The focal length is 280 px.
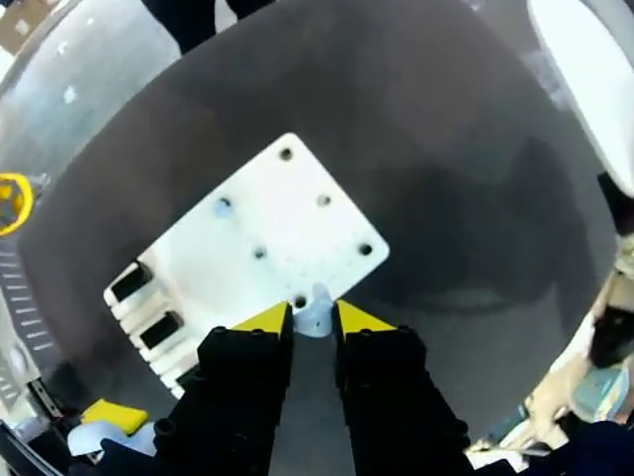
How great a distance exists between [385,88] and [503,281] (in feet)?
0.861

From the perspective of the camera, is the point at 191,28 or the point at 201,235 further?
the point at 191,28

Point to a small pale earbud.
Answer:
(309,323)

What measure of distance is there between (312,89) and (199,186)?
161mm

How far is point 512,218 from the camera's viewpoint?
269 millimetres

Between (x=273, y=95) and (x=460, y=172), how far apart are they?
224 millimetres

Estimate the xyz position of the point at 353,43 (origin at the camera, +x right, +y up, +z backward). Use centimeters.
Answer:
(4.3, 23.1, -27.2)

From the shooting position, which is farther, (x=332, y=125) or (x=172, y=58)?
(x=172, y=58)

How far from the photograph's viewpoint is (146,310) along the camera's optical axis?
0.262 meters

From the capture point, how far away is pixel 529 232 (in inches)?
10.58

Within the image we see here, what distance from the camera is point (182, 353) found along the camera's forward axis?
262mm

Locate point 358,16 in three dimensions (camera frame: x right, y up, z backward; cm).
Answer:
(5.2, 28.4, -27.1)

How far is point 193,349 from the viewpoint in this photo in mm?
262

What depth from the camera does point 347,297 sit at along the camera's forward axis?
0.880 ft

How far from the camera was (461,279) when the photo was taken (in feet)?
0.884

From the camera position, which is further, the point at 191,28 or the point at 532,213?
the point at 191,28

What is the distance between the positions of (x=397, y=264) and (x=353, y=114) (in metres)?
0.163

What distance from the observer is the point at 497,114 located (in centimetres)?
27.0
